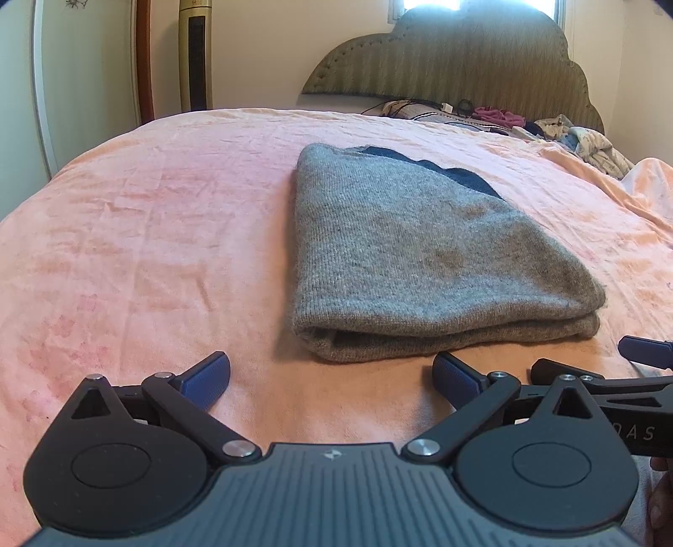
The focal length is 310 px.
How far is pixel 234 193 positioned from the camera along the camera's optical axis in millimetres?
282

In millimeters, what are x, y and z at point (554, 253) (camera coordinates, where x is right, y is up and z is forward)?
(149, 18, 171)

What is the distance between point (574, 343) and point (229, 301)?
0.720 ft

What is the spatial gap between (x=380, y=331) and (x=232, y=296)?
0.296 ft

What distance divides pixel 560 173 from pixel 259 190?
23.44 inches

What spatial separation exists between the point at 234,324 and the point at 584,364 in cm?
21.2

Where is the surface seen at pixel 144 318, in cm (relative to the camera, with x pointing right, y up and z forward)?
(-10.7, -2.2, 15.8)

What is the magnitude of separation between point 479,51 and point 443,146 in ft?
3.850

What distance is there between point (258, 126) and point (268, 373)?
50.9 cm

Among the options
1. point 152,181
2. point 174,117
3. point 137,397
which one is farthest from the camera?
point 174,117

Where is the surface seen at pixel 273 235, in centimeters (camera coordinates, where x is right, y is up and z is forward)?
(-4.2, 3.3, 22.9)

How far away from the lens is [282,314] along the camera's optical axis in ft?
0.556

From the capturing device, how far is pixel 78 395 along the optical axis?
0.068 m

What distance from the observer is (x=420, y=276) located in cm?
16.4

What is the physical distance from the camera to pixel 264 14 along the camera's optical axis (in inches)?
37.21

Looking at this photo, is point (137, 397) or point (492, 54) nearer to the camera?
point (137, 397)

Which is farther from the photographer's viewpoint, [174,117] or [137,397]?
[174,117]

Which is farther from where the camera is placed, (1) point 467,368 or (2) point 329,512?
(1) point 467,368

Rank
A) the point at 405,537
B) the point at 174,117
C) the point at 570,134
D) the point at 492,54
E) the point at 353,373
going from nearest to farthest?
1. the point at 405,537
2. the point at 353,373
3. the point at 174,117
4. the point at 570,134
5. the point at 492,54

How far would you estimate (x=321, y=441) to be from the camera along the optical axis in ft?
0.380

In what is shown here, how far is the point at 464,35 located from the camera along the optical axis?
104.7 centimetres

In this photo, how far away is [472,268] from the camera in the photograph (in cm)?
17.4

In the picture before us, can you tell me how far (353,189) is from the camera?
0.688 feet
